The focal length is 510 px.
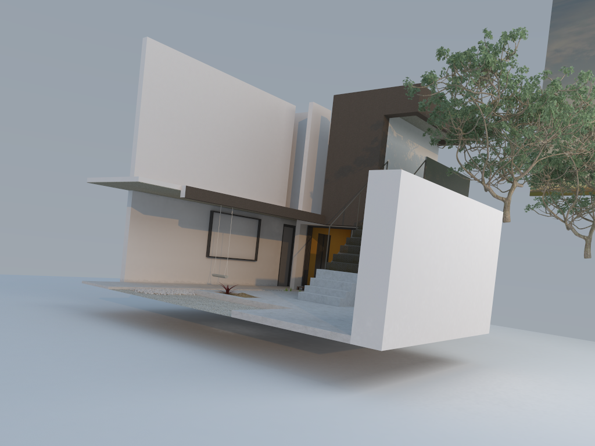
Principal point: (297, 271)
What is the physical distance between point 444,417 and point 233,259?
31.8 ft

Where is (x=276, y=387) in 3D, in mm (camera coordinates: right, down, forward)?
(-273, 1531, 6789)

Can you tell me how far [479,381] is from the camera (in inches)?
335

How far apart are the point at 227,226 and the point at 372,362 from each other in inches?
277

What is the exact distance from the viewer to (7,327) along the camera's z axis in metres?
8.82

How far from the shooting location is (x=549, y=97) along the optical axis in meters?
10.4

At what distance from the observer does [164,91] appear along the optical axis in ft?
41.2

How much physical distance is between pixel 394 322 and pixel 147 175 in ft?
26.3

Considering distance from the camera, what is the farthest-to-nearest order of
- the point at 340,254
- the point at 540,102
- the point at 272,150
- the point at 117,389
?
1. the point at 272,150
2. the point at 340,254
3. the point at 540,102
4. the point at 117,389

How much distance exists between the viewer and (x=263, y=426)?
5.20 m

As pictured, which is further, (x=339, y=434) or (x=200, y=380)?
(x=200, y=380)

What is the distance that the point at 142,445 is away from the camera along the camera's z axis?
4401mm

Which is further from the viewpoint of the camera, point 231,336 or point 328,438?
point 231,336

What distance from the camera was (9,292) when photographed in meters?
13.3

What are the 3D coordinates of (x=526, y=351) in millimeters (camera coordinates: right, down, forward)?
(5589, 1961, 12539)

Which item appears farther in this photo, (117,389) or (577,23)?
(577,23)

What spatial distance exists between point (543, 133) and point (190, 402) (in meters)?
8.99

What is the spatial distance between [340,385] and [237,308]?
3122mm

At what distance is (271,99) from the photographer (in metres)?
15.5

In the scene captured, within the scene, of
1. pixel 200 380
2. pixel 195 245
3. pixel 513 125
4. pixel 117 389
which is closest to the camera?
pixel 117 389

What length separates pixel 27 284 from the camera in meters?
15.6

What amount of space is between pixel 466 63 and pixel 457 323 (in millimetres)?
5128

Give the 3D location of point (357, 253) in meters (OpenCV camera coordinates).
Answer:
(1.45, -0.44, 12.49)
